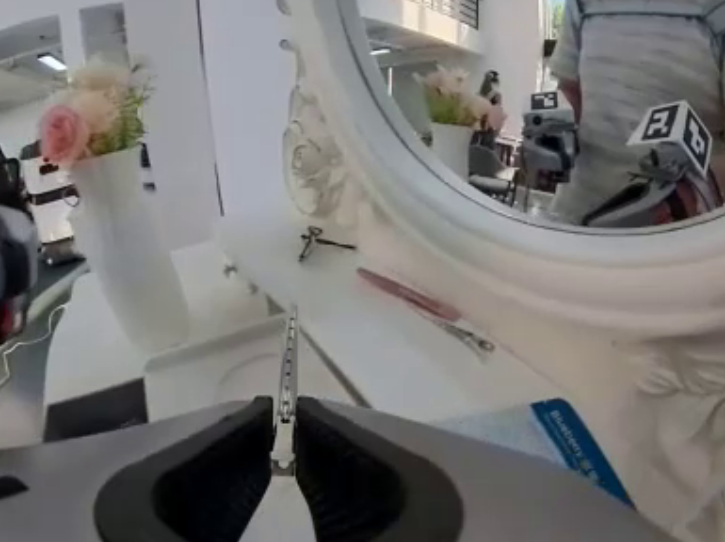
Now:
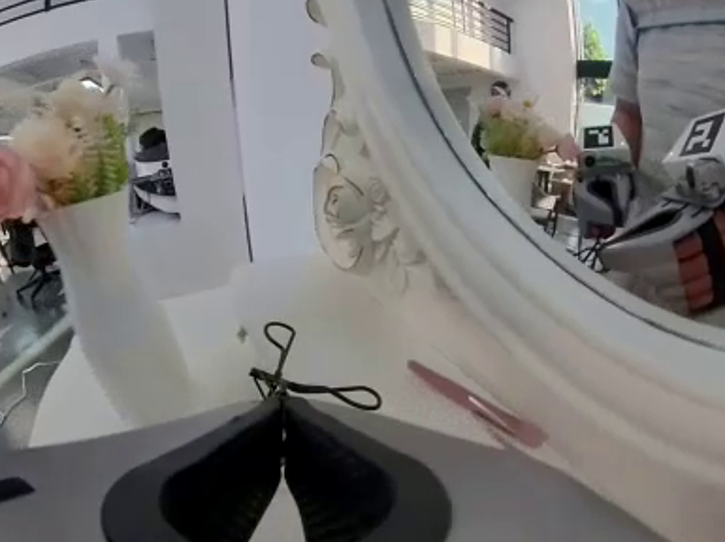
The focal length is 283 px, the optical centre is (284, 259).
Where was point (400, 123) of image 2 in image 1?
[346, 96]
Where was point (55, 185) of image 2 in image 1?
[93, 139]
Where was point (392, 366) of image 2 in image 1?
[345, 275]
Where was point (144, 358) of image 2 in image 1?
[153, 283]
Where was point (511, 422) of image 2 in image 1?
[434, 304]
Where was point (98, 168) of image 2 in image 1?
[122, 128]
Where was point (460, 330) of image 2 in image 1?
[394, 245]
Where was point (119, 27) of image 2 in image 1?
[81, 0]
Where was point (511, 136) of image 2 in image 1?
[448, 107]
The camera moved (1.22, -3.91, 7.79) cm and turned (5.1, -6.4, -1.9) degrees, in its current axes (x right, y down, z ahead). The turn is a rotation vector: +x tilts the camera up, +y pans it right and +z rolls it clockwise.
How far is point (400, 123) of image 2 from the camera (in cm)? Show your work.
Match in image 1: (346, 96)
Lens distortion: too large to triangulate
Depth by eye ≈ 19.3 cm
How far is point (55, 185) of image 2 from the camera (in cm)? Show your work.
Match in image 1: (93, 139)
Lens distortion: too large to triangulate
Depth by eye ≈ 15.4 cm
